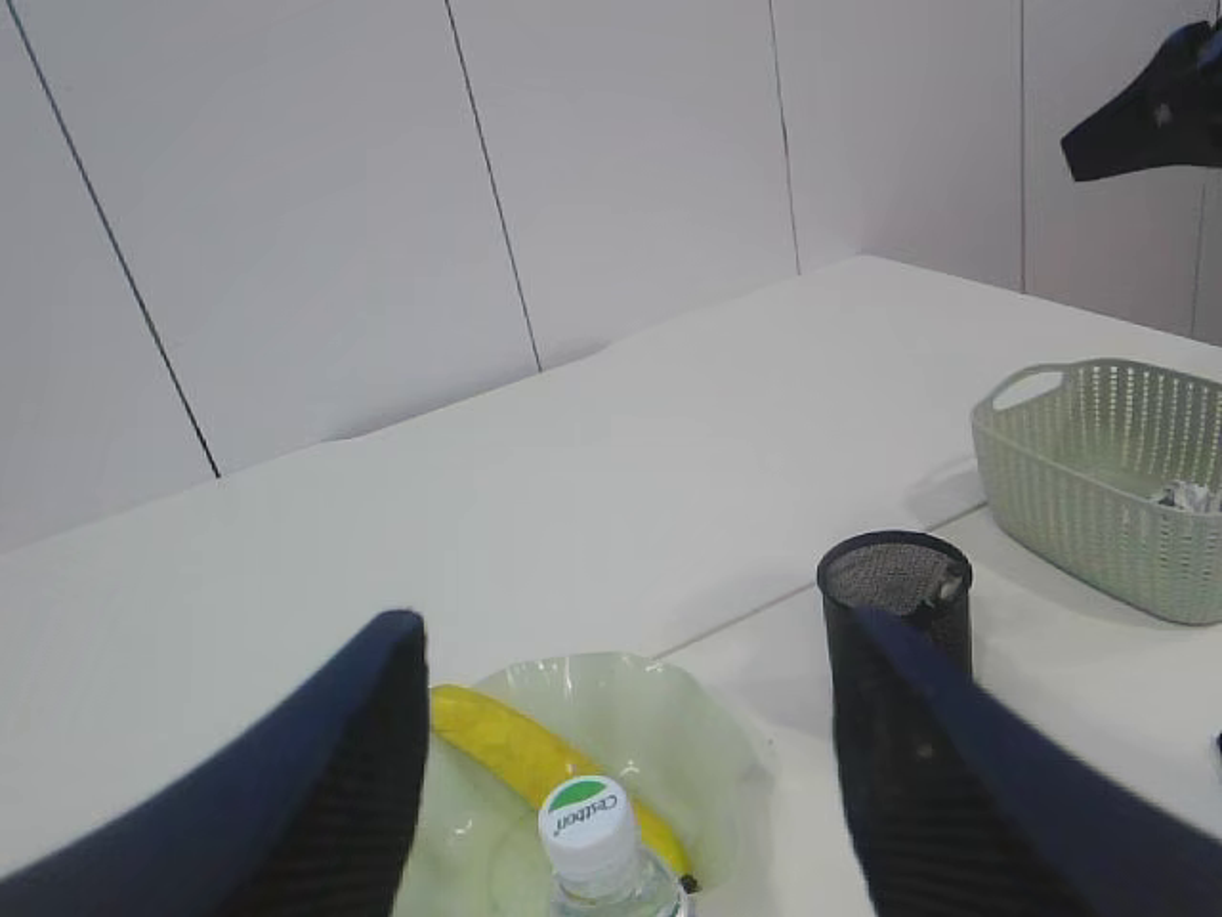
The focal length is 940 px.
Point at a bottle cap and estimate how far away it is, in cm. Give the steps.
Position in the image: (587, 822)
Edge pixels: (542, 841), (632, 813)
Apparent size = √((632 - 542)² + (841 - 813)²) = 94 px
True size ≈ 3.1 cm
Depth = focal length · true size / apparent size = 940 · 3.1 / 94 = 31.0 cm
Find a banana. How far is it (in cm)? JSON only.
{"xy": [531, 759], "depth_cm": 52.8}
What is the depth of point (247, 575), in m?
0.85
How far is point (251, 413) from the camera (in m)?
1.04
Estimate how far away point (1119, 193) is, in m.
1.46
